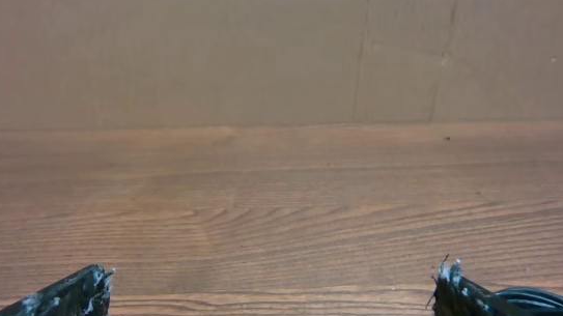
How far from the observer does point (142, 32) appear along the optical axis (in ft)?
1.795

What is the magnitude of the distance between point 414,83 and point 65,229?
571mm

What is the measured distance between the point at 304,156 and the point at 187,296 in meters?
0.281

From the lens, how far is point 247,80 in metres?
0.588

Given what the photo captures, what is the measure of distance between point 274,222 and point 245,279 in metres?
0.086

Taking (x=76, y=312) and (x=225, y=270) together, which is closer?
(x=76, y=312)

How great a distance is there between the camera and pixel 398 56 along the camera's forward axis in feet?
1.905

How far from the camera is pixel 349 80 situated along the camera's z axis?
1.952 ft

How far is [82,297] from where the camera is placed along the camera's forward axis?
8.1 centimetres

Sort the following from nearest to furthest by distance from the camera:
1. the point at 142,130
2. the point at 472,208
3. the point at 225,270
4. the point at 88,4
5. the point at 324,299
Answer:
the point at 324,299 < the point at 225,270 < the point at 472,208 < the point at 88,4 < the point at 142,130

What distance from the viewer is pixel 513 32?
1.876ft

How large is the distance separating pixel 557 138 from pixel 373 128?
0.989ft

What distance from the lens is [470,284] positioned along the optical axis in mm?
82

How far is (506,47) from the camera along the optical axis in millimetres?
582

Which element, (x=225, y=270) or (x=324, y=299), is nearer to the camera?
(x=324, y=299)

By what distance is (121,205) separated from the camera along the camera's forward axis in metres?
0.409

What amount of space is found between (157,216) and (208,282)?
12.5 cm

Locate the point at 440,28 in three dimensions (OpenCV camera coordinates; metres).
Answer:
(0.262, -0.214, 0.564)

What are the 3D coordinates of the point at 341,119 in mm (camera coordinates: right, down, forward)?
(111, -70, 627)

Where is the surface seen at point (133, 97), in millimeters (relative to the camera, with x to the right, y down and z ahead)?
(-262, -106, 593)

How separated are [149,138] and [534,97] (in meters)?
0.699

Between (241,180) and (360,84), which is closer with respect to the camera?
(241,180)

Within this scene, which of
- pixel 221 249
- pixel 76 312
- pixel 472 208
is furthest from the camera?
pixel 472 208
